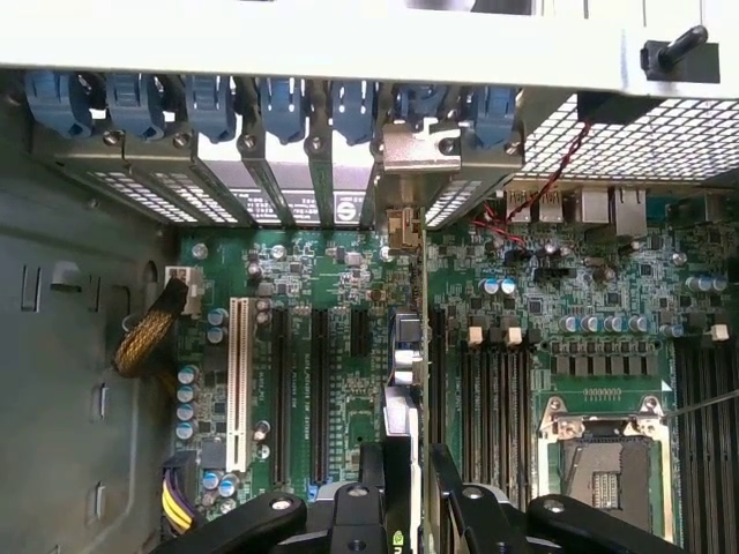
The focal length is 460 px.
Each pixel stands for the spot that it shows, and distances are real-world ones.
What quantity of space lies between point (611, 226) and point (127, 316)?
23.6cm

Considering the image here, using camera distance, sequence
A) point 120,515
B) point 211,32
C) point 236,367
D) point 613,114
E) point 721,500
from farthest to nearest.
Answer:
point 721,500 > point 236,367 > point 120,515 > point 613,114 > point 211,32

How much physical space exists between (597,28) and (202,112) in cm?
10.0

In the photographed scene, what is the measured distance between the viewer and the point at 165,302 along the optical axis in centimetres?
18.0

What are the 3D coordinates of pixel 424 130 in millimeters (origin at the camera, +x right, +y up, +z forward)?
(17, 46, 139)

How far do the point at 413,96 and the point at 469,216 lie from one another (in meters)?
0.126

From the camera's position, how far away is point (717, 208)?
23.9 centimetres

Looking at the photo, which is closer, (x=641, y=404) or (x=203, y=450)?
(x=203, y=450)

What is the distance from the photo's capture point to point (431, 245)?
0.825 ft

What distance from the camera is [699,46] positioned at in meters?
0.105

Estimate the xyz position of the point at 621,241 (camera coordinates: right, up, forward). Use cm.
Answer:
(13.8, 2.2, 24.7)

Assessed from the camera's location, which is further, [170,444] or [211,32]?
[170,444]

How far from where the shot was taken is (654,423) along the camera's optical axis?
24.9 centimetres

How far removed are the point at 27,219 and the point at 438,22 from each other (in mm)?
127

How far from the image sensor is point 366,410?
24.2 centimetres

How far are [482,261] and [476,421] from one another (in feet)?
0.286

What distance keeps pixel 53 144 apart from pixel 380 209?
0.119 m

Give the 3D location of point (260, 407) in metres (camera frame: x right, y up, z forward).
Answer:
(-0.056, -0.066, 0.236)

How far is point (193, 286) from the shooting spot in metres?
0.222

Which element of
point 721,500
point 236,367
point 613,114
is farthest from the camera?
point 721,500

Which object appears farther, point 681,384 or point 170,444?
point 681,384

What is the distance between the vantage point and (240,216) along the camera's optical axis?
0.219m

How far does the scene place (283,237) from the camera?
0.247 meters
